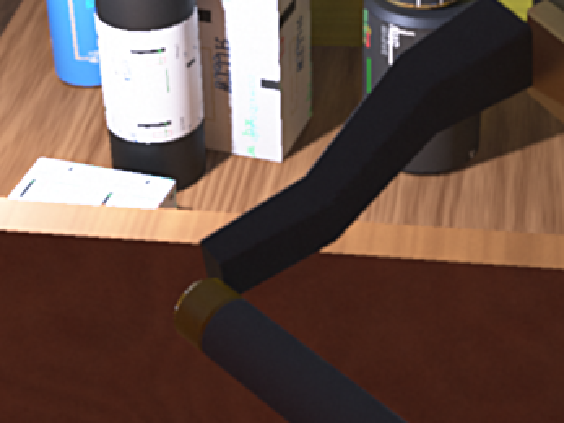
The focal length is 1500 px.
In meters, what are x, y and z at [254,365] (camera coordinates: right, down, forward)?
(-0.005, 0.027, 0.269)

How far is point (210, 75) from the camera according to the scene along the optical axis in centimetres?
93.6

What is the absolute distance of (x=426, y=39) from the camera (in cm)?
31.8

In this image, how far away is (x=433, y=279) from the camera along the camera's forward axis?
546 mm

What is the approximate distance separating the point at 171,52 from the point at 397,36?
0.133 meters

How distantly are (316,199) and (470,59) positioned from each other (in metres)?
0.047

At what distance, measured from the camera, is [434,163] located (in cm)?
93.2

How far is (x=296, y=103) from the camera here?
0.963 m

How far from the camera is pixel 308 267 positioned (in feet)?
1.809

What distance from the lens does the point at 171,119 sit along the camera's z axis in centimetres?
90.0

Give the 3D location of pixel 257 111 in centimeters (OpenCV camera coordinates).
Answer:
(-1.5, -6.3, 93.9)

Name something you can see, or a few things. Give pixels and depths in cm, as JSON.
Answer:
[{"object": "box", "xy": [249, 15], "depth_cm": 90.1}, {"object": "bottle", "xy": [147, 17], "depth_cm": 85.7}]

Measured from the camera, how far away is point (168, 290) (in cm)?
56.8
